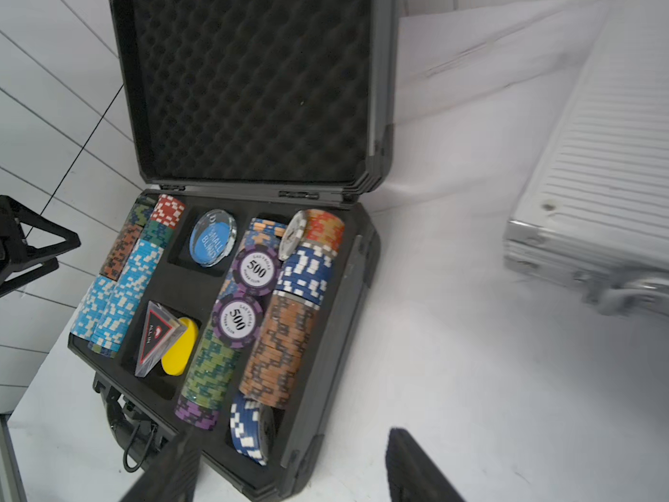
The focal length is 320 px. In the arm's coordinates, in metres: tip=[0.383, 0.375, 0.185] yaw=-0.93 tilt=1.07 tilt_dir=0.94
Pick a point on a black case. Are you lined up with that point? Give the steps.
Black case: at (236, 48)
Spot straight below the gripper: (404, 461)
Offset right in the picture ≈ -0.077 m
Offset up in the picture ≈ 0.322 m
Picture right, in the arm's axes = (cos(yaw), sin(yaw)) = (cos(-0.93), sin(-0.93)) = (0.598, -0.802)
Picture up, in the arm's axes = (-sin(yaw), cos(yaw)) = (0.802, 0.598)
Move = offset right × picture right + offset up × picture up = -0.077 × (0.598, -0.802) + 0.322 × (0.802, 0.598) = (0.212, 0.254) m
New position = tip + move = (0.383, 0.375) + (0.212, 0.254) = (0.595, 0.629) m
Distance to move = √(0.212² + 0.254²) = 0.331 m
Lined up (within 0.02 m)? 0.331 ≥ 0.02, so no
